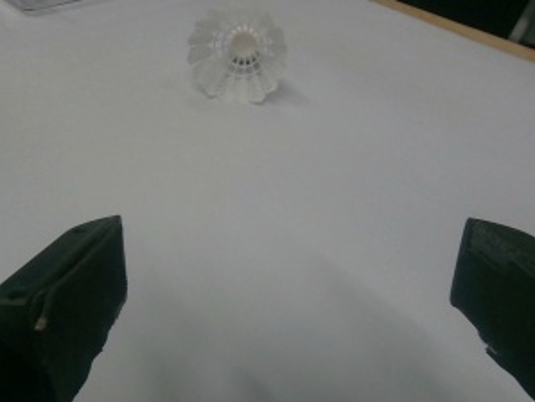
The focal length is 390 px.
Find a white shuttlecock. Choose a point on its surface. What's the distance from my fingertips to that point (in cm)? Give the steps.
Where the fingertips would meet: pixel (279, 237), depth ≈ 11.2 cm
White shuttlecock: pixel (237, 45), depth ≈ 25.6 cm
Forward = object depth - fingertip depth = 25.6 - 11.2 = 14.4 cm
Right of the fingertips ≈ -1.6 cm
Down from the fingertips ≈ -11.8 cm
Straight-line distance = sqrt(forward^2 + right^2 + down^2) = sqrt(14.4^2 + (-1.6)^2 + (-11.8)^2) = 18.7 cm
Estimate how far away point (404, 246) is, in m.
0.194
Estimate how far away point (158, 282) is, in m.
0.169
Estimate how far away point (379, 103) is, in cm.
28.1
